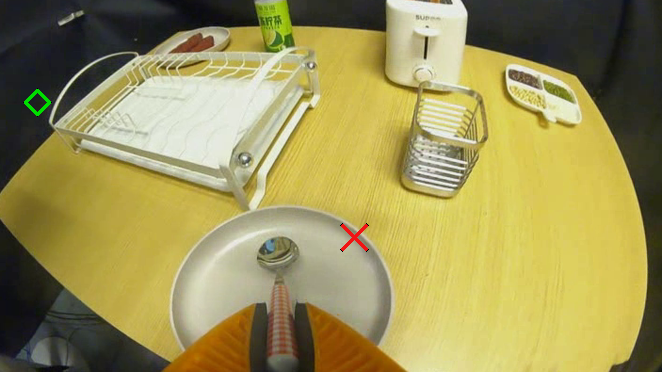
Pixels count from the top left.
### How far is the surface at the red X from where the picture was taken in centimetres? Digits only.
28.1

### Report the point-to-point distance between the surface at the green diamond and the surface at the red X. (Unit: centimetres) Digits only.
105.8

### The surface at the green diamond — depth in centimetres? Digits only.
60.5

